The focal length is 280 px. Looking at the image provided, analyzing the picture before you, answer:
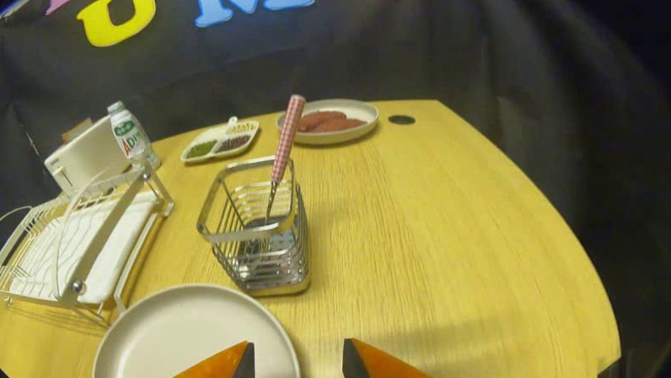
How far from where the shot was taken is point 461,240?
0.28 meters

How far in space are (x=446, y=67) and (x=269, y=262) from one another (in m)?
0.88

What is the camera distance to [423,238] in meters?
0.28

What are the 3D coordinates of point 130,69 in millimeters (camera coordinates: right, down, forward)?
(-601, -479, 608)

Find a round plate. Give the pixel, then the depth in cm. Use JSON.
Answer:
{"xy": [360, 115], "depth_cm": 56.7}

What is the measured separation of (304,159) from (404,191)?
0.18 meters

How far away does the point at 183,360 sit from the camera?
172mm

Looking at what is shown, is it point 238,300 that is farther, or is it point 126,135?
point 126,135

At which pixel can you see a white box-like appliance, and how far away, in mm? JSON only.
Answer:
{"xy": [86, 156], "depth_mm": 395}

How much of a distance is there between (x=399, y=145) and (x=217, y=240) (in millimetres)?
366

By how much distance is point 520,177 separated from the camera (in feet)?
1.20

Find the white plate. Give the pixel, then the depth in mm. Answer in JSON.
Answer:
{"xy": [174, 346], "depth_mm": 184}

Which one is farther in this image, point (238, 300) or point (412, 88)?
point (412, 88)

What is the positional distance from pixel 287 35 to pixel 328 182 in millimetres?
603

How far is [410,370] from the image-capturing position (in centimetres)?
9.1

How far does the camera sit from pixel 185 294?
8.99 inches

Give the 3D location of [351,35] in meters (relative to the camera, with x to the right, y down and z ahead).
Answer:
(0.064, -0.537, 0.706)

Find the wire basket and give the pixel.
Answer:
[259,240]

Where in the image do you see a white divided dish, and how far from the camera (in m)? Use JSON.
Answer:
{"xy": [219, 141], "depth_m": 0.538}

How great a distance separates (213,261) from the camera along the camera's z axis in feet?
0.93

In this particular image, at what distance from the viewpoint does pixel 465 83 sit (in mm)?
798

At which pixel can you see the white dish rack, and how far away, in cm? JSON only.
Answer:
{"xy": [77, 240], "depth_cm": 33.6}

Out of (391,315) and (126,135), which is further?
(126,135)
